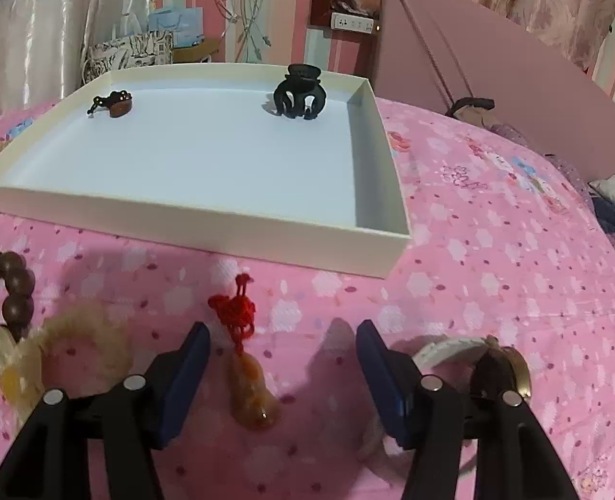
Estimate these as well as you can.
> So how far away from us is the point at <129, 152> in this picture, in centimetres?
20.7cm
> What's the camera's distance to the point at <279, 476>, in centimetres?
8.9cm
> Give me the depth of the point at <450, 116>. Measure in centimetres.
88.3cm
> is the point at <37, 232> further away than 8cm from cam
Yes
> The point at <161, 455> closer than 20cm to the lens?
Yes
